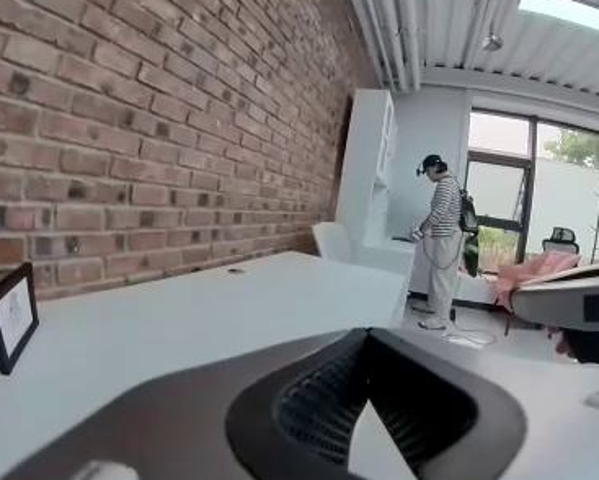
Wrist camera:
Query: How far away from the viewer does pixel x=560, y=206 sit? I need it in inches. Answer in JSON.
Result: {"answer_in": 84.1}
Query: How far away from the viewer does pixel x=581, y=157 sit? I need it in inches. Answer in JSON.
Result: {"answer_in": 74.9}
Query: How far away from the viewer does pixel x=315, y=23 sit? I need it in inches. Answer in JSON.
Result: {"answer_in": 42.2}
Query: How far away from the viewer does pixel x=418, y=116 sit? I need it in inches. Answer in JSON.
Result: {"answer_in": 102.2}
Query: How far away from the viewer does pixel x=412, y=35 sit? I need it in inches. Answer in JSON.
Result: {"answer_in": 59.7}
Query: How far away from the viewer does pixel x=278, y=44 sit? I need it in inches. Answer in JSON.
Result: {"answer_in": 35.5}
